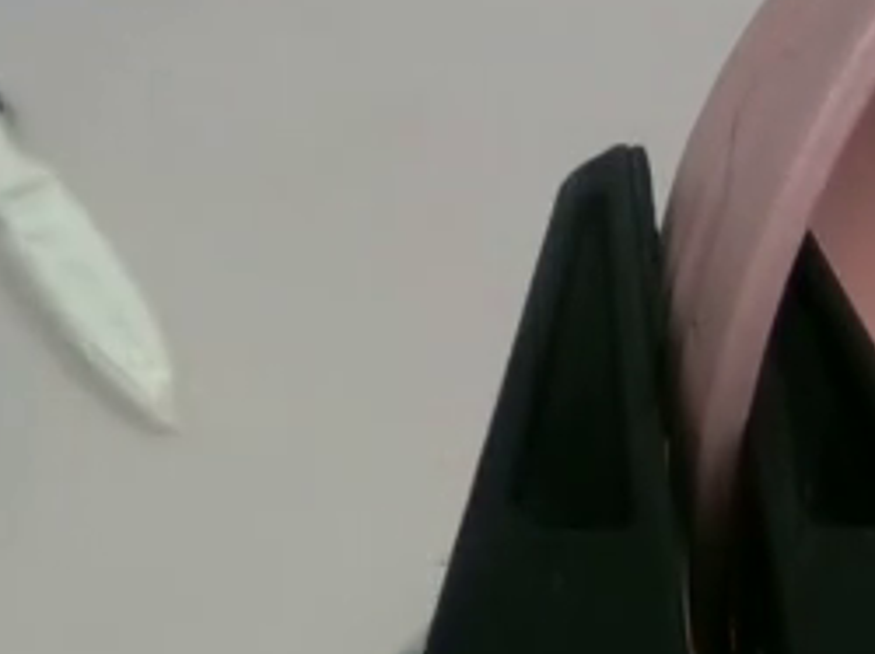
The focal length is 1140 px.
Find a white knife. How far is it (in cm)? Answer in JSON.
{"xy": [61, 257], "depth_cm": 35.4}
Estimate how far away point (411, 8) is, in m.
0.48
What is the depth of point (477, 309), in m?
0.36
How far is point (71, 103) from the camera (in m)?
0.42
